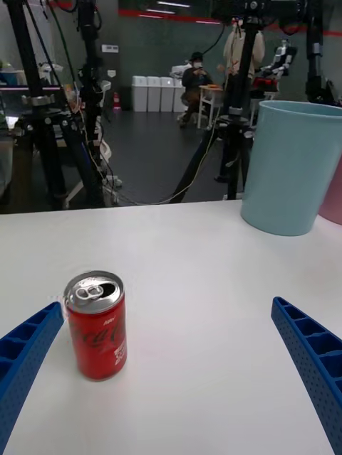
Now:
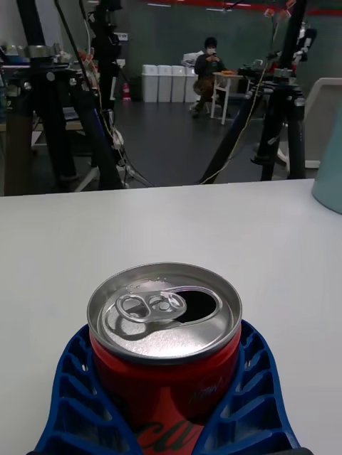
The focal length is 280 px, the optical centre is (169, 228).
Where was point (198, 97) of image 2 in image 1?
[186, 108]
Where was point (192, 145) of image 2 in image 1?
[178, 155]
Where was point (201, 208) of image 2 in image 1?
[155, 223]
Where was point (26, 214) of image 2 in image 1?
[31, 227]
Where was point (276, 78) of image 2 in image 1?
[230, 115]
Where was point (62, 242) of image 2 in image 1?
[57, 247]
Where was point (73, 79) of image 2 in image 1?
[65, 121]
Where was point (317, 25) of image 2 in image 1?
[298, 43]
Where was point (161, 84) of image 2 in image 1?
[150, 95]
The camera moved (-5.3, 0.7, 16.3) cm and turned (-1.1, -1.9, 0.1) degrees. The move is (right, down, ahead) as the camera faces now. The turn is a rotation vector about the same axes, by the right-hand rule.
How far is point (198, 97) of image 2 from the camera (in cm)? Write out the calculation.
Same point in image 1: (186, 108)
Lens distortion: small
Without the rotation = (186, 108) rotated by (1.1, 1.9, -0.1) degrees = (195, 101)
Shift in y = 101 - 97 = 4 px, too small to triangulate
Depth by eye ≈ 636.1 cm
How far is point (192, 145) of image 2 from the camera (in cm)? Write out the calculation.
Same point in image 1: (178, 155)
Lens distortion: small
Without the rotation = (178, 155) rotated by (1.1, 1.9, -0.1) degrees = (187, 149)
Shift in x = 187 - 192 = -5 px, too small to triangulate
Depth by eye ≈ 369.2 cm
